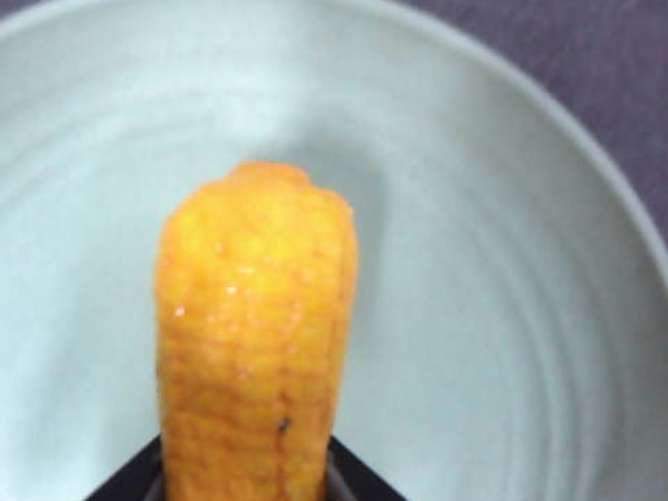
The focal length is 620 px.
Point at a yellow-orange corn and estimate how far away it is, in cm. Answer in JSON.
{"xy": [256, 262], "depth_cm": 9.7}
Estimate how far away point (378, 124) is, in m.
0.14
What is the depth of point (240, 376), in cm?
9.9
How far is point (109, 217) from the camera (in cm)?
14.9
